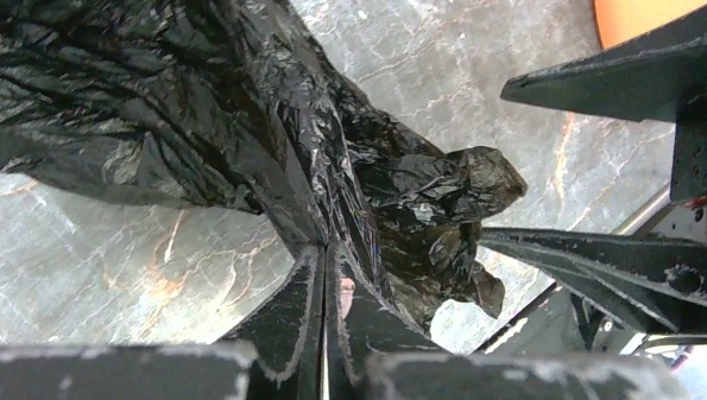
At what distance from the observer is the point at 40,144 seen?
0.19 m

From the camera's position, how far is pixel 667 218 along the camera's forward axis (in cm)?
46.6

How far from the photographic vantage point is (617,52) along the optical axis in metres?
0.20

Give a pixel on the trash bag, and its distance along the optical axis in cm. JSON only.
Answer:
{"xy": [119, 57], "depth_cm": 19.9}

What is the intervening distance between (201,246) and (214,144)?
5.3 centimetres

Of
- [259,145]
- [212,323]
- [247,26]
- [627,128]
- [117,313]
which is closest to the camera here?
[247,26]

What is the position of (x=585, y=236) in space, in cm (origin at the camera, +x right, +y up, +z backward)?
(8.5, -1.3, -19.2)

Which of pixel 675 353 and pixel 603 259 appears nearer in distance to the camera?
pixel 603 259

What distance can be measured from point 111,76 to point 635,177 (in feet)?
1.40

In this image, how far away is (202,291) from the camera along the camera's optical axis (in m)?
0.24

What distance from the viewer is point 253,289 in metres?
0.26

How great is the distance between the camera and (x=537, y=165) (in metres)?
0.38

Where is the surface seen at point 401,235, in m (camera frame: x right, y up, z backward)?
(0.020, -0.015, -0.222)

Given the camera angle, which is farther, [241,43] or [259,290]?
[259,290]

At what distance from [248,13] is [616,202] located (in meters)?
0.38

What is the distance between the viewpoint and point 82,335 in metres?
0.21

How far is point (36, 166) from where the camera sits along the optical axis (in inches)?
7.69

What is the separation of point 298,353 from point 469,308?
283 millimetres
